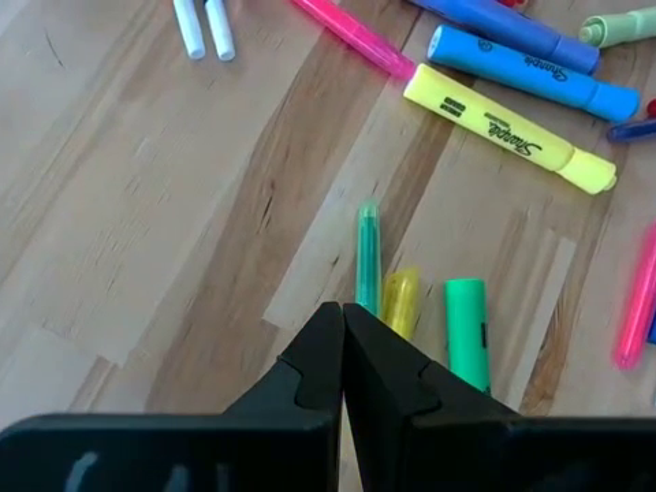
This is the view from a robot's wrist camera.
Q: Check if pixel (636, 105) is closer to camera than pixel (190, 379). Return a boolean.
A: False
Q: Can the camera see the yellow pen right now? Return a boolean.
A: True
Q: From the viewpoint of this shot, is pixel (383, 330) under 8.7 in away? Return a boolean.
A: True
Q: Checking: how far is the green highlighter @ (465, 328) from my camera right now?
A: The distance from the camera to the green highlighter @ (465, 328) is 8.3 in.
